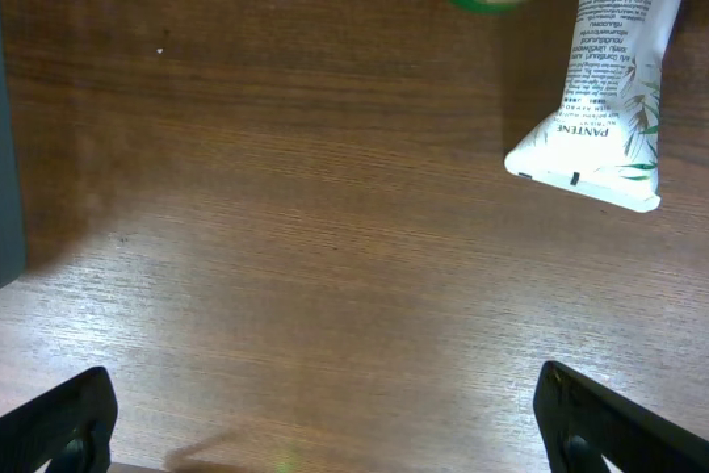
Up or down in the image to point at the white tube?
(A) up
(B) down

A

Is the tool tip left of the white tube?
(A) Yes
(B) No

A

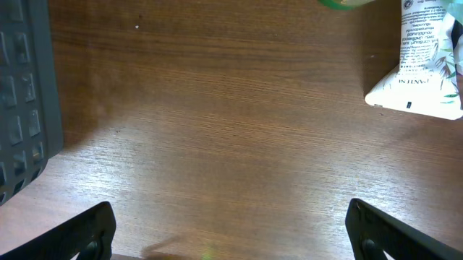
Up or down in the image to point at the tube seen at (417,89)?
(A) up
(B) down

A

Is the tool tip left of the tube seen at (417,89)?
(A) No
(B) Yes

B

